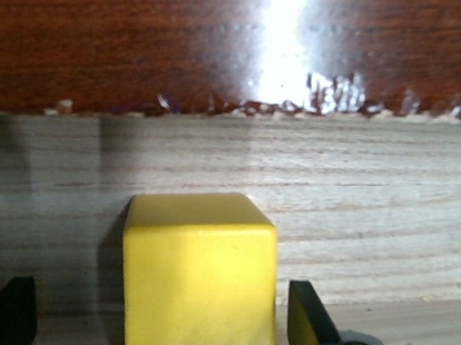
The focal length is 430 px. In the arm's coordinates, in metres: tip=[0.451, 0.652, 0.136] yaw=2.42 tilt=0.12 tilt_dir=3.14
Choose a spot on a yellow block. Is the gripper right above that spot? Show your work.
Yellow block: pixel (199, 249)
Spot straight below the gripper: (165, 290)
Error right in the picture: about 0.010 m
Error up in the picture: about 0.023 m
Picture right, in the arm's axes = (cos(yaw), sin(yaw)) = (cos(2.42), sin(2.42)) = (-0.751, 0.661)
Picture up, in the arm's axes = (-sin(yaw), cos(yaw)) = (-0.661, -0.751)
Move = error right * picture right + error up * picture up = 0.010 * (-0.751, 0.661) + 0.023 * (-0.661, -0.751) = (-0.023, -0.011) m
Goal = tip + move = (0.451, 0.652) + (-0.023, -0.011) = (0.428, 0.641) m
Length of the move = sqrt((-0.023)^2 + (-0.011)^2) = 0.025 m
Lined up (within 0.02 m)? 0.025 >= 0.02, so no
